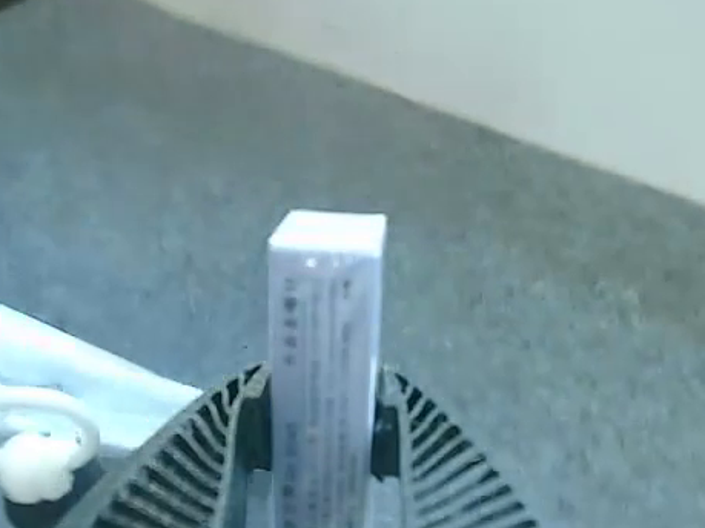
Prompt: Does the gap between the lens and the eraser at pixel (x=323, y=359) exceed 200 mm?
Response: No

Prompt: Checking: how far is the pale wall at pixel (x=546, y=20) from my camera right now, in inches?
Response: 16.1

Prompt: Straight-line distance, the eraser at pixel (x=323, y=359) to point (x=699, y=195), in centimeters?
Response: 38.4

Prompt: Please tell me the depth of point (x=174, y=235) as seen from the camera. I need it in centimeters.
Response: 42.2

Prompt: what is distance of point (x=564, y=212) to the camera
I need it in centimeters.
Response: 42.6

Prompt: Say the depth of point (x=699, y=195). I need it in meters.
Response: 0.424

